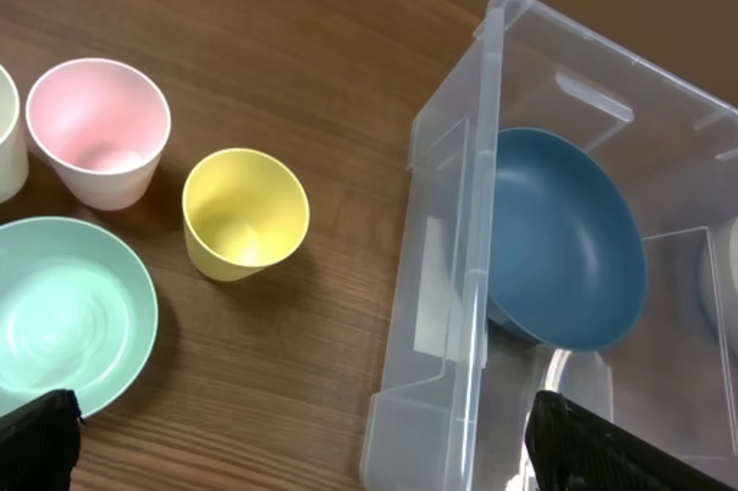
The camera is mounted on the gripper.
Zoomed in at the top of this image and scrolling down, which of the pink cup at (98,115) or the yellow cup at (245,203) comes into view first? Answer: the pink cup
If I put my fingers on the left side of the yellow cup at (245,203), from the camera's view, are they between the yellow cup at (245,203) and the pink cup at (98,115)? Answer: yes
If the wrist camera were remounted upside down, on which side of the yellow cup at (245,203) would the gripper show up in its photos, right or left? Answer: left
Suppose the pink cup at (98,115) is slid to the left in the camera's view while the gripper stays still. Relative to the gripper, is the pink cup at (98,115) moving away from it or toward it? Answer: away from it
